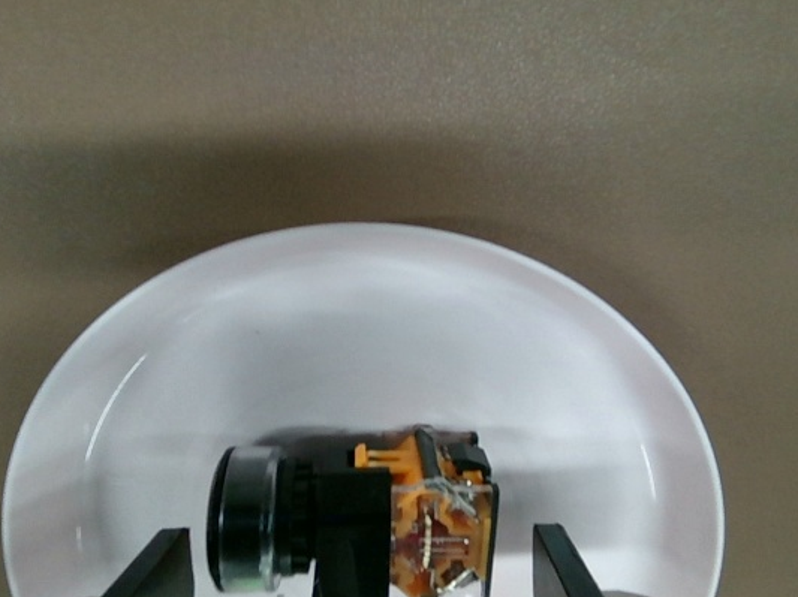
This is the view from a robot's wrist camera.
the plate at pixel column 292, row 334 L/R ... left
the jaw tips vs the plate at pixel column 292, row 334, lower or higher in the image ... lower
